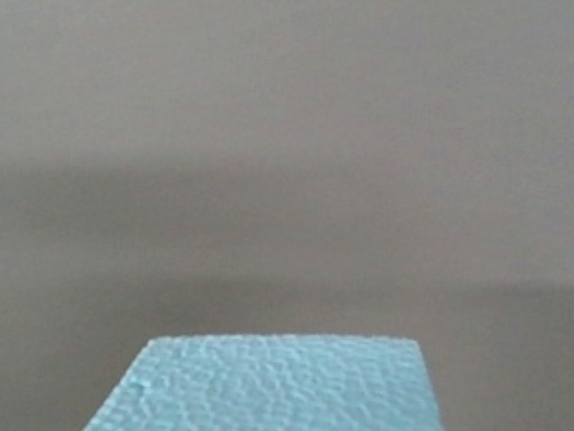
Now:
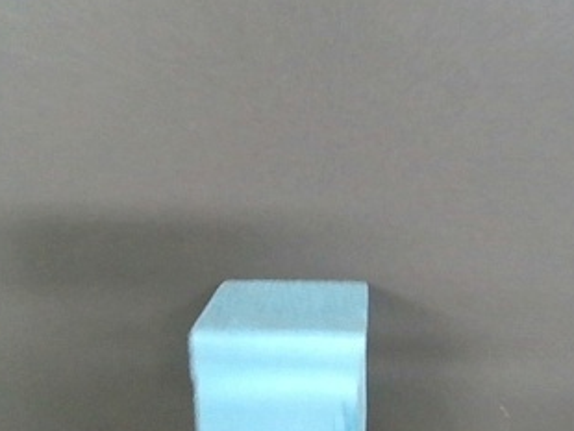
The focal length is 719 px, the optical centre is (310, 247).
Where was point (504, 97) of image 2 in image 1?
out of view
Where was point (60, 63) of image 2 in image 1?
out of view
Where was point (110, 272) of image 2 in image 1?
out of view
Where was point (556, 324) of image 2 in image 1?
out of view
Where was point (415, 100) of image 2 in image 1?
out of view
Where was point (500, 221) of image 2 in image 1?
out of view
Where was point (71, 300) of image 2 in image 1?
out of view
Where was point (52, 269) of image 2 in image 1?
out of view
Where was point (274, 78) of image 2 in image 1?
out of view
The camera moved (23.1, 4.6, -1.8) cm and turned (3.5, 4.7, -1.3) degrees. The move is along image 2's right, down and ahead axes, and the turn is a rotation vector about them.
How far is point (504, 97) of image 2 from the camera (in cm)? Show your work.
Same point in image 1: out of view, so can't triangulate
Depth by eye ≈ 27.0 cm
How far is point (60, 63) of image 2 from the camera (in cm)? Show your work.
Same point in image 1: out of view, so can't triangulate
Depth by eye ≈ 27.9 cm
